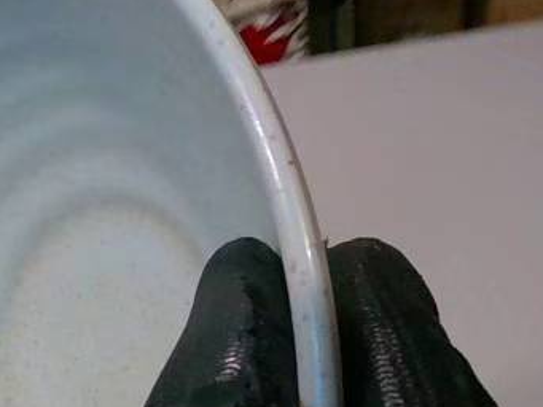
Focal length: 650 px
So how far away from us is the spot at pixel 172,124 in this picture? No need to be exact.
11 cm

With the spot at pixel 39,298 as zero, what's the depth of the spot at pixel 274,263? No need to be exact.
-6 cm

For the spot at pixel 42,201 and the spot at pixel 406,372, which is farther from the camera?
the spot at pixel 42,201

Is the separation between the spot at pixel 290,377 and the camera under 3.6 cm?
no

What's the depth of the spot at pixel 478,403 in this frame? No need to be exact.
6 cm

